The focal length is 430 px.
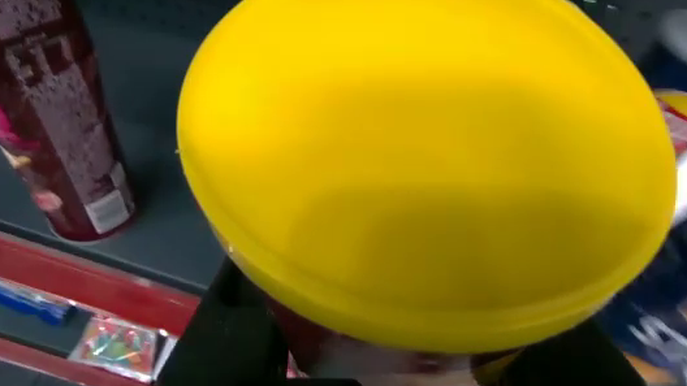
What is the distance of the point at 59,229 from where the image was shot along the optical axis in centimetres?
28.0

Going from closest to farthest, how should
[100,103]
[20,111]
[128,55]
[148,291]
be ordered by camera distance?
[20,111] < [100,103] < [148,291] < [128,55]

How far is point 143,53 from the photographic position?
475mm

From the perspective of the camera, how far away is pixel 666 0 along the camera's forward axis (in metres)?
0.367

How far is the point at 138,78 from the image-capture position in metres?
0.447

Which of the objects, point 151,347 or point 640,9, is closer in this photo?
point 640,9

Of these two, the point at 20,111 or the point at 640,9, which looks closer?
the point at 20,111

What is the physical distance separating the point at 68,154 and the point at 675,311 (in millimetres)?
319

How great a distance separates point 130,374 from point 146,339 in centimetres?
5.2

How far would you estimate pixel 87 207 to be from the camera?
0.870 feet

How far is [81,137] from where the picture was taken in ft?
0.746

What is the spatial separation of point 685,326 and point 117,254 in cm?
34.4

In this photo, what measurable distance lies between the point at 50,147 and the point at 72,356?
1.844 ft

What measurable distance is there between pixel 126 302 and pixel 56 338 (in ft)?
1.590

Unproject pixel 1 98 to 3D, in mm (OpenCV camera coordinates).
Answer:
(-152, -42, 188)

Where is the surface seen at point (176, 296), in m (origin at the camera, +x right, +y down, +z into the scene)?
(-0.118, 0.073, 0.297)

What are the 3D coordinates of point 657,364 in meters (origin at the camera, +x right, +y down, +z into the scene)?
(0.158, 0.087, 0.215)

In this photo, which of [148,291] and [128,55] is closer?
[148,291]

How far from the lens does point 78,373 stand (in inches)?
25.25

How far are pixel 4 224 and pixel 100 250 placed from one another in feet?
0.250

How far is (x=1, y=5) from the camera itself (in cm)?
16.0

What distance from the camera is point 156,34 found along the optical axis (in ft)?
1.652

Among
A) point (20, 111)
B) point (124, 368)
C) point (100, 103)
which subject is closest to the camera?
point (20, 111)
